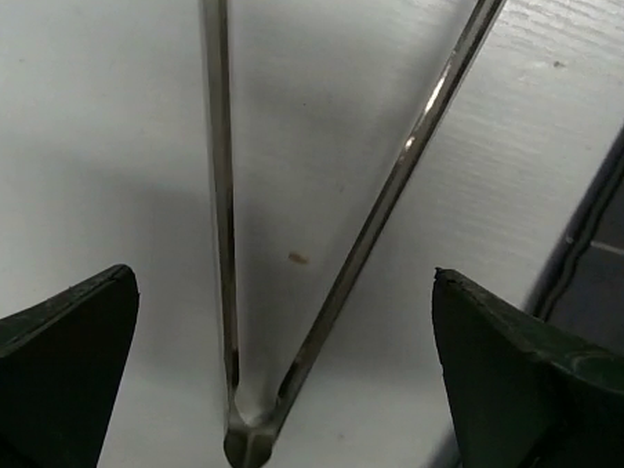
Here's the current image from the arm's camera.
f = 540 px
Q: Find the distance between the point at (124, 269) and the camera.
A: 143 millimetres.
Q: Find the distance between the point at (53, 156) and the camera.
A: 184 millimetres.
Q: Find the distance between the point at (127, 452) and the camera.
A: 233 millimetres.
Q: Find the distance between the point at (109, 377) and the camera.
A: 130 millimetres.
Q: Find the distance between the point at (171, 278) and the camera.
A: 197 millimetres.
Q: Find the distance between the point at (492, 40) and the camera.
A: 156 millimetres.
